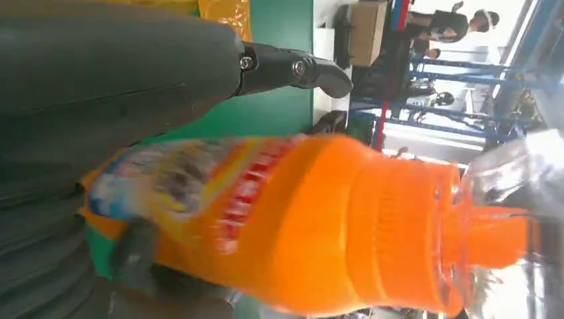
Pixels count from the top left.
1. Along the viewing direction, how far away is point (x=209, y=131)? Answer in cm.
46 cm.
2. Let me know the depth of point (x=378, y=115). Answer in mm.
2186 mm.
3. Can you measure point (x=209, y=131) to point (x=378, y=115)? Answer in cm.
194 cm.
